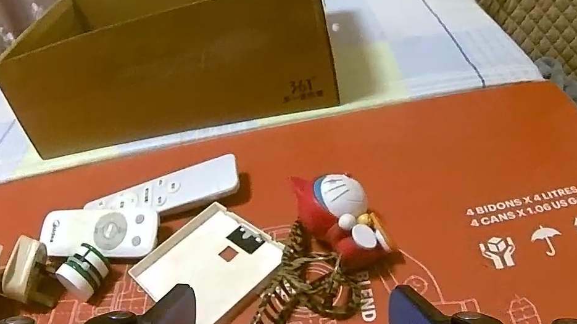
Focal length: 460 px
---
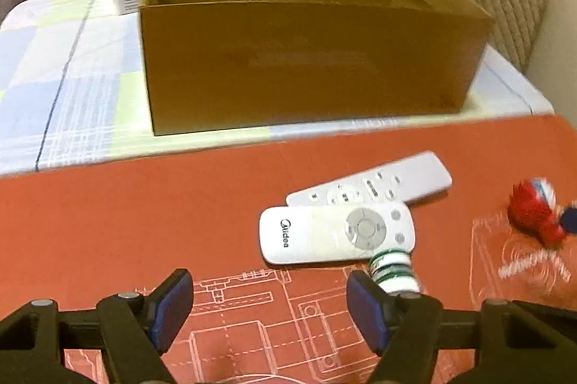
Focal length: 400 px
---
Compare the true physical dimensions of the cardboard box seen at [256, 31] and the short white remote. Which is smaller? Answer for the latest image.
short white remote
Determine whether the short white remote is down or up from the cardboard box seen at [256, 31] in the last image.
down
